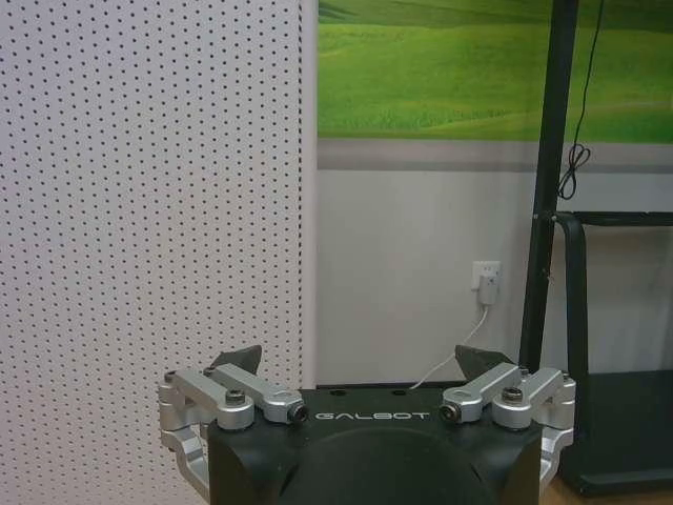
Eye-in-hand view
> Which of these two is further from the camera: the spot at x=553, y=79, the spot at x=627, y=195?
spot at x=627, y=195
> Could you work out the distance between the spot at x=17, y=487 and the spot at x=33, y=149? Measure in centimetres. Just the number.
53.0
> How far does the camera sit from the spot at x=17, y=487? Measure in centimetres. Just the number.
66.1
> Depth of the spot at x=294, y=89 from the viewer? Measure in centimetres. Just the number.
59.5
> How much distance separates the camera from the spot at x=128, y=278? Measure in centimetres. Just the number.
61.6
